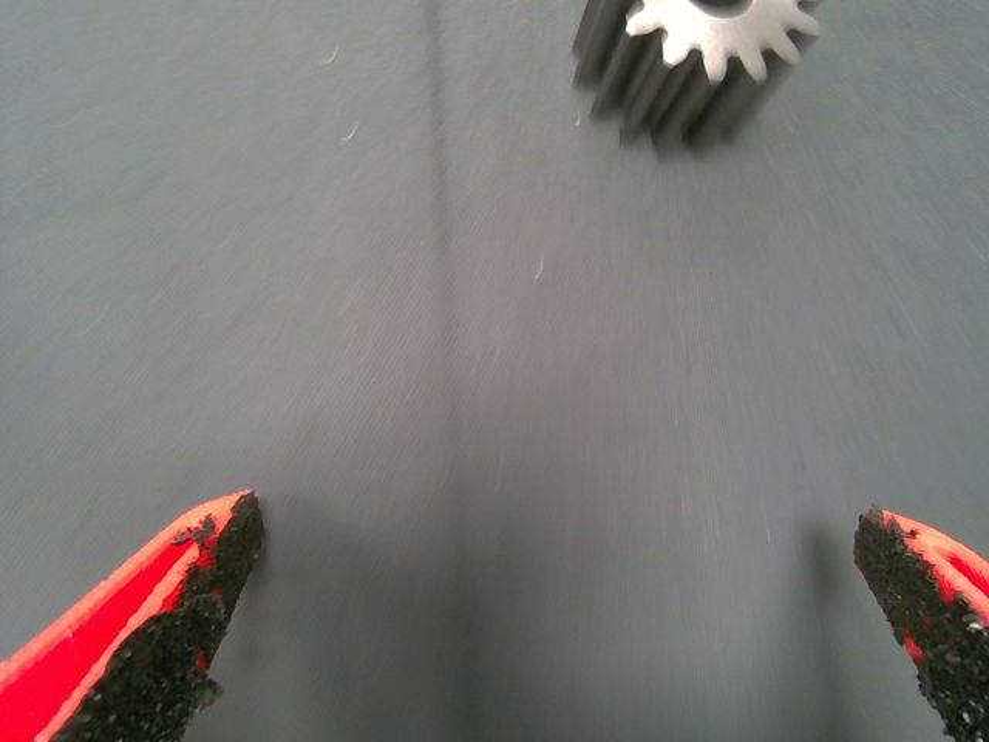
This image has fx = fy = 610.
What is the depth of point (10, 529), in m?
0.103
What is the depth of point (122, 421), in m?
0.108
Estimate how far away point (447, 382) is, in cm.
11.7
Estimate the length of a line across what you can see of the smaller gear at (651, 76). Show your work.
Actual span ≈ 4.3 cm
Edge pixels: (574, 76), (784, 76)
Apparent span = 784 - 574 = 210 px
